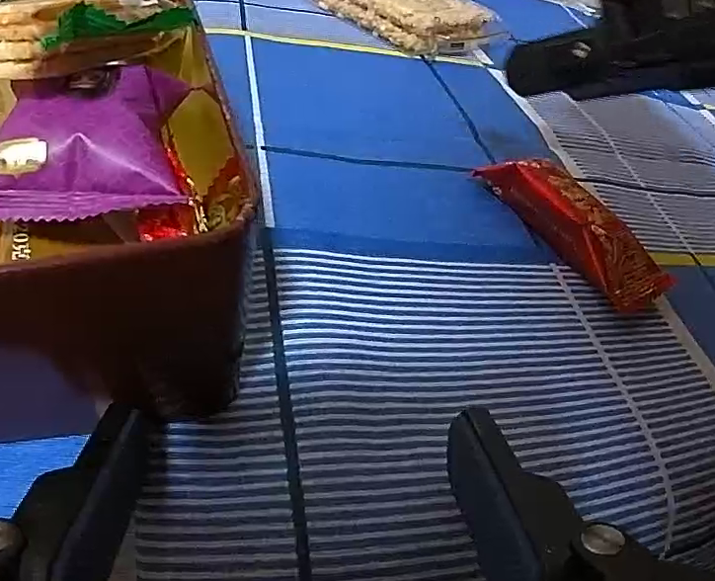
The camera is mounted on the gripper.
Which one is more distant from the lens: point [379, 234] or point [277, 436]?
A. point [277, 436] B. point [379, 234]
B. point [379, 234]
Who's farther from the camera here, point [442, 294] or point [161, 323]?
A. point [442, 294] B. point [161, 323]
A. point [442, 294]
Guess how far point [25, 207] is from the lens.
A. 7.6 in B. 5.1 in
B. 5.1 in
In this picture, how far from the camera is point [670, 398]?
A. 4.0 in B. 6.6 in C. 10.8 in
B. 6.6 in
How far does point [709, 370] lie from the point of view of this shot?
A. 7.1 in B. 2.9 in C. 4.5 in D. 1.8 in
A. 7.1 in
